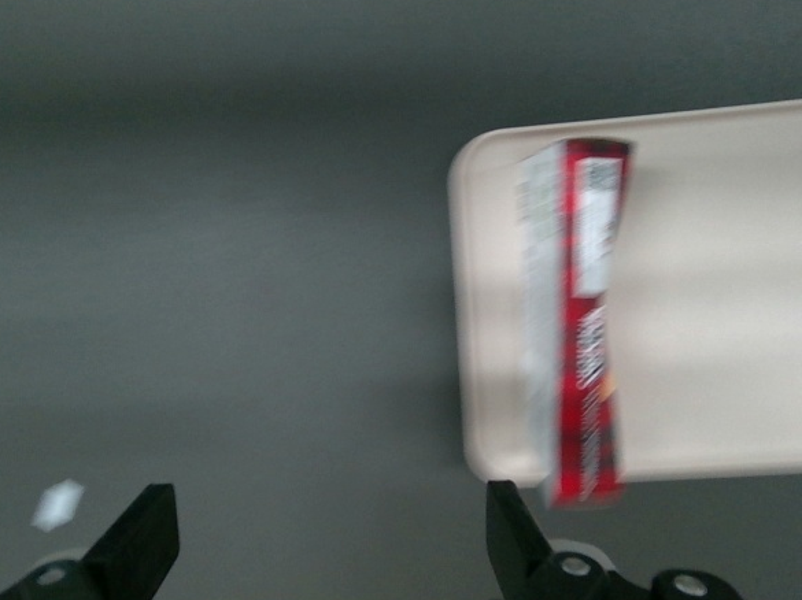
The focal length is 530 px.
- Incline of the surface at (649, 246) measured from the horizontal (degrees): 1°
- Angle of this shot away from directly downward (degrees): 8°
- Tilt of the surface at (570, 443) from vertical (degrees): 85°
